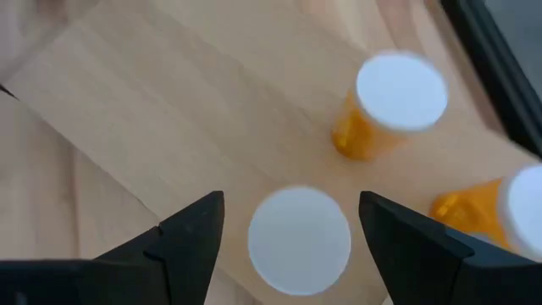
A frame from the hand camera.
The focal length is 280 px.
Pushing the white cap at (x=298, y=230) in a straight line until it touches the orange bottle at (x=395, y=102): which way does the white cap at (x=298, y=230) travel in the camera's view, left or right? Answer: Right
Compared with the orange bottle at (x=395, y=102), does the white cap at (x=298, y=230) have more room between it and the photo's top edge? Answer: Yes
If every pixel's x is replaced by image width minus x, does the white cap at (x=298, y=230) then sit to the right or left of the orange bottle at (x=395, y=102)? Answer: Right
